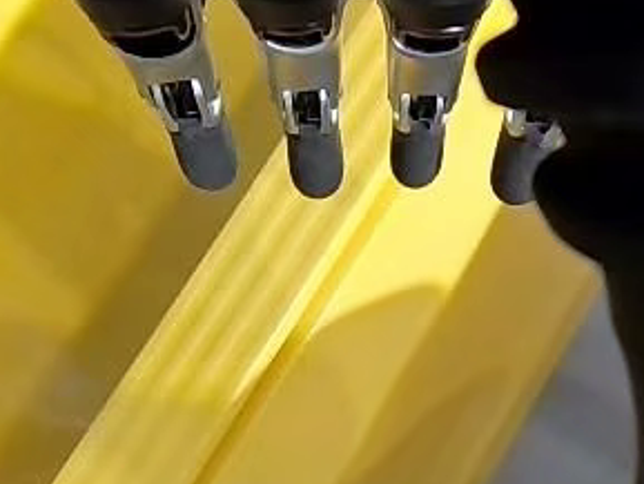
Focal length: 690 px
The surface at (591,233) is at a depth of 0.063 meters.
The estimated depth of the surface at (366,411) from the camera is 0.297 meters.
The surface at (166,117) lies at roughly 0.155 meters from the camera.
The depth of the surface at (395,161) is 0.185 meters.
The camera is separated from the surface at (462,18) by 0.142 meters.
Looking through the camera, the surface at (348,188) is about 0.229 meters away.
